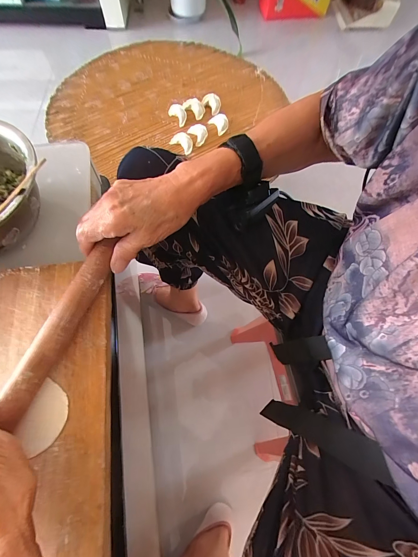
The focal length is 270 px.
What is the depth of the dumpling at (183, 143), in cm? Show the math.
Edge pixels: (172, 137), (192, 151)
True size ≈ 6.1 cm
Size in the image = sqrt((192 - 172)^2 + (151 - 137)^2) = 24 px
Depth = focal length * true size / size in the image = 270 * 6.1 / 24 = 68.6 cm
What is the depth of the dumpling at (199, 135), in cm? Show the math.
Edge pixels: (191, 125), (203, 144)
True size ≈ 5.5 cm
Size in the image = sqrt((203 - 191)^2 + (144 - 125)^2) = 22 px
Depth = focal length * true size / size in the image = 270 * 5.5 / 22 = 67.5 cm
